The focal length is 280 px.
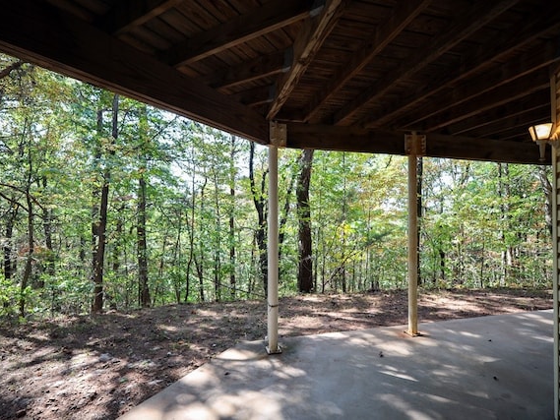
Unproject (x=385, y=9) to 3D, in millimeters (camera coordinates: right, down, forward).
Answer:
(578, -1103, 1517)

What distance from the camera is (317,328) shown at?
386 cm

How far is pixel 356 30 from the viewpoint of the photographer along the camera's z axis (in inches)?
66.7

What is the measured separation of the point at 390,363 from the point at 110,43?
3462mm

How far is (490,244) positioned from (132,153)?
10.3 meters

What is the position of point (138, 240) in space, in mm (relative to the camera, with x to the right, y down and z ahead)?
(-3535, 762, 6847)

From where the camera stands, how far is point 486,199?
25.4 feet

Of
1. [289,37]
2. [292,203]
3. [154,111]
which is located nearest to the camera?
[289,37]

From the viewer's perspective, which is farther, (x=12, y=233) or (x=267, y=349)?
(x=12, y=233)

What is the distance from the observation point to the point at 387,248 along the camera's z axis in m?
8.17

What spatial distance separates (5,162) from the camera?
557cm

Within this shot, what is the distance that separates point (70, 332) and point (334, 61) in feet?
14.9

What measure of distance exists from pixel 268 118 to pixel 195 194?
5791 mm

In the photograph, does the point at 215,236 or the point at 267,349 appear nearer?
the point at 267,349

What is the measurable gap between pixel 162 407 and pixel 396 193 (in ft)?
24.7

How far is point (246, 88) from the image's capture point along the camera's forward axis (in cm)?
251

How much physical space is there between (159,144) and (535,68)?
22.1ft

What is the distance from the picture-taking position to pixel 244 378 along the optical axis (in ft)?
8.28

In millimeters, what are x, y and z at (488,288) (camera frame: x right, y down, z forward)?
(4730, 1787, 6277)

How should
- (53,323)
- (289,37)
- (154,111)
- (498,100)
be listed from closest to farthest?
(289,37) → (498,100) → (53,323) → (154,111)

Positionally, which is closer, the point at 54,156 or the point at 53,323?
the point at 53,323

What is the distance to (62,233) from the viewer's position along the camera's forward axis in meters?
6.38

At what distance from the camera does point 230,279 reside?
29.7ft
